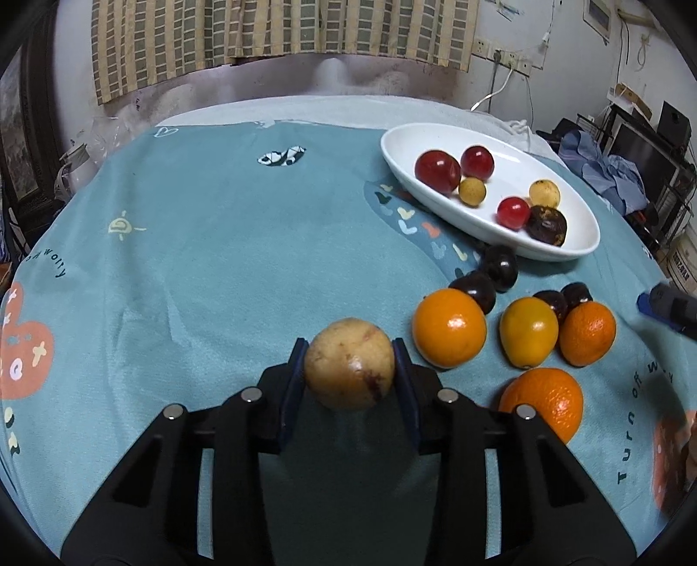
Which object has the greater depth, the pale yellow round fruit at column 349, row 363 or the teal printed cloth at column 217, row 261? teal printed cloth
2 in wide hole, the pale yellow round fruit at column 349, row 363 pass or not Yes.
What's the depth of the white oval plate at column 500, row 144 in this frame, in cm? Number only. 30.7
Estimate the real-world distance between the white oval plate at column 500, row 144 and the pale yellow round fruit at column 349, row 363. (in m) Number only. 0.376
